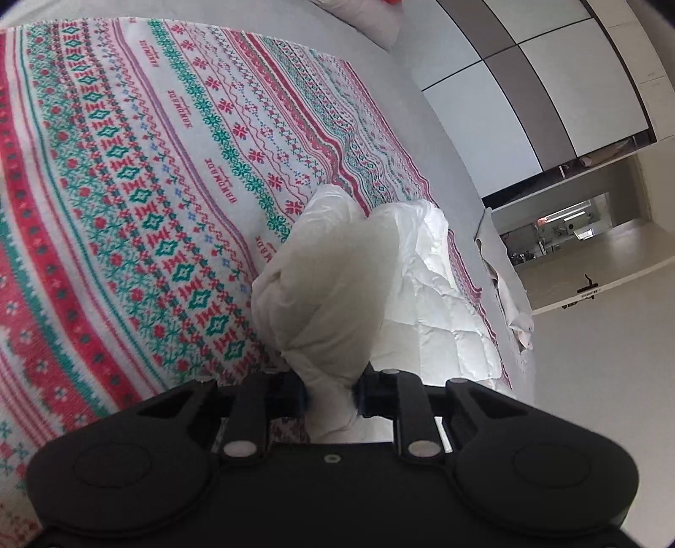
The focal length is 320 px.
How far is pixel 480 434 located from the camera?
0.061 meters

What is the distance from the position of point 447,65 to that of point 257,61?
2.030 meters

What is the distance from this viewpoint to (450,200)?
751mm

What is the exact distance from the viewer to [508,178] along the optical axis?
71.79 inches

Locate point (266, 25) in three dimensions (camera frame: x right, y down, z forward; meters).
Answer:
(-0.096, -0.388, 0.340)

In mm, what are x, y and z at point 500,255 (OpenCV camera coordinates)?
(682, -120, 1125)

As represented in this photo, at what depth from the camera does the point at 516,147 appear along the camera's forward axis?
1.691 metres

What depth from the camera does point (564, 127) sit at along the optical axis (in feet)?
4.767

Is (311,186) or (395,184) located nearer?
(311,186)

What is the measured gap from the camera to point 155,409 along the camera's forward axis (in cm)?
7.7

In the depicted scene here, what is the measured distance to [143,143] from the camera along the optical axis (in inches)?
6.30

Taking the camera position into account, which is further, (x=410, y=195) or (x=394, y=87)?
(x=394, y=87)

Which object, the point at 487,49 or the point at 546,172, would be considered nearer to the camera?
the point at 487,49

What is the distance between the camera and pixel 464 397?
8.4cm

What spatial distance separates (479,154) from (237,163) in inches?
83.12

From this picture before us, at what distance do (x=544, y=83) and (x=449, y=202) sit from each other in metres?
1.715

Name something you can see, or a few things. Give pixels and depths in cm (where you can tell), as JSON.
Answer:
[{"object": "white quilted puffy garment", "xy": [447, 304]}, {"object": "knit-patterned blanket", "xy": [139, 177], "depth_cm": 15.4}, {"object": "grey sheet", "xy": [405, 80]}, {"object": "open doorway", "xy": [561, 236], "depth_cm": 399.9}]

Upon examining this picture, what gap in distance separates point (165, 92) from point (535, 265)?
3.067 m
